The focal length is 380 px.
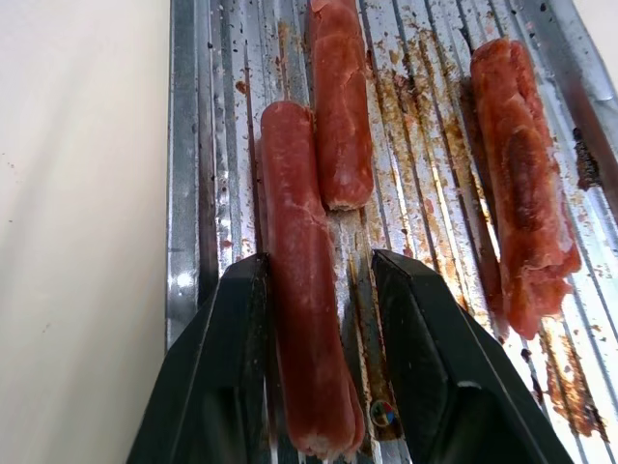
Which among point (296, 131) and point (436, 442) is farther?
point (296, 131)

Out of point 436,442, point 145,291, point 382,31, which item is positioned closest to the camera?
point 436,442

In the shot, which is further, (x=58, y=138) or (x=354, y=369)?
(x=58, y=138)

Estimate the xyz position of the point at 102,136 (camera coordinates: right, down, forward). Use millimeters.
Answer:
(-64, -30, 121)

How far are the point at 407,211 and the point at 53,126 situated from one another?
0.11m

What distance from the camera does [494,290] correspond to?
0.347ft

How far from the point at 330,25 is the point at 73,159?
90mm

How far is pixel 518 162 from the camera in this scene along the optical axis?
10.2 centimetres

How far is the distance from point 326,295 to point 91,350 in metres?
0.07

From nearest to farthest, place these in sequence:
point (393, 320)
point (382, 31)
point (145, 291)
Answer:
1. point (393, 320)
2. point (145, 291)
3. point (382, 31)

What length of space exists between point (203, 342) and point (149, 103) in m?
0.09

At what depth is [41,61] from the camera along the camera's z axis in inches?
5.10

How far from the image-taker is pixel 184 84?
116mm

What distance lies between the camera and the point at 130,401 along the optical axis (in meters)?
0.10

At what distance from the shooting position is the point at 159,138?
0.12 metres

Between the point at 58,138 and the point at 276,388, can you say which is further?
the point at 58,138

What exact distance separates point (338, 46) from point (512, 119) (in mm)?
54

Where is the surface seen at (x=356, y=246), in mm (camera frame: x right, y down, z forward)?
(15, 4, 108)

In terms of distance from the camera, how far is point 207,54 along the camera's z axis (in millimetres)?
122

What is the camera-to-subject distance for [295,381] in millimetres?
84

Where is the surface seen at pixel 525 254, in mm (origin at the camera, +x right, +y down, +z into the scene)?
(56, 6, 96)

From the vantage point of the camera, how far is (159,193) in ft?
0.38

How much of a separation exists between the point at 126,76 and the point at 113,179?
0.04 metres
